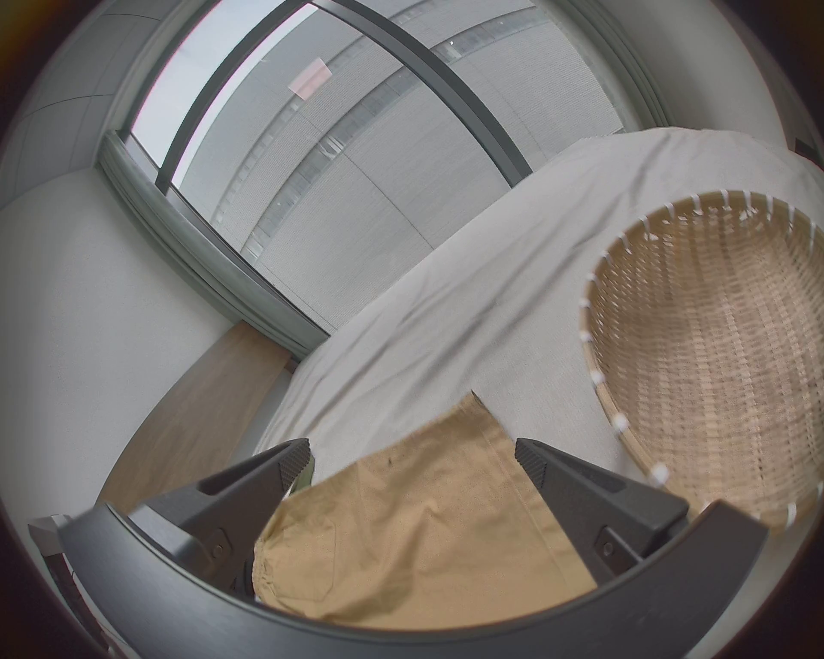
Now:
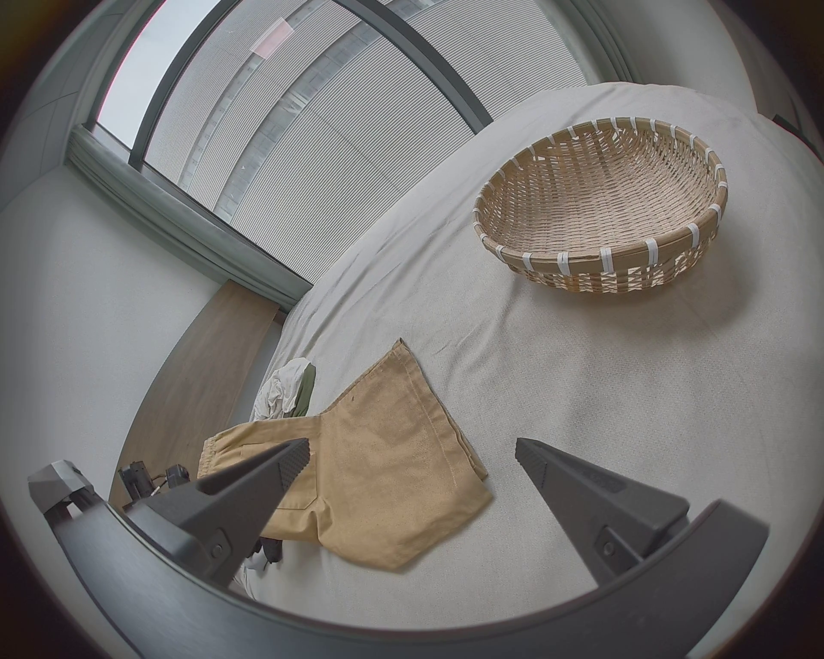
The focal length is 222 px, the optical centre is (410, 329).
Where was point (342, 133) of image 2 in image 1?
[372, 179]
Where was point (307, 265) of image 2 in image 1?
[325, 314]
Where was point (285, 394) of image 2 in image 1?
hidden
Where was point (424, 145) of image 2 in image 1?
[458, 197]
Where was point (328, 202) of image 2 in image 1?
[353, 252]
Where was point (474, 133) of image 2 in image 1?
[511, 185]
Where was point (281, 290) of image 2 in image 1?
[294, 338]
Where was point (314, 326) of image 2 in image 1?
[321, 397]
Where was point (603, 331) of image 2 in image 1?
out of view
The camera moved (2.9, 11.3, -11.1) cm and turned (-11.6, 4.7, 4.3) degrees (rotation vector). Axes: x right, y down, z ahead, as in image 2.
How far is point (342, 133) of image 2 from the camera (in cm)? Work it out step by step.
In image 1: (372, 179)
Lens distortion: too large to triangulate
Depth ~ 86.6 cm
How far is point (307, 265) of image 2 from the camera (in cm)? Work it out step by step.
In image 1: (325, 314)
Lens distortion: too large to triangulate
Depth ~ 130.6 cm
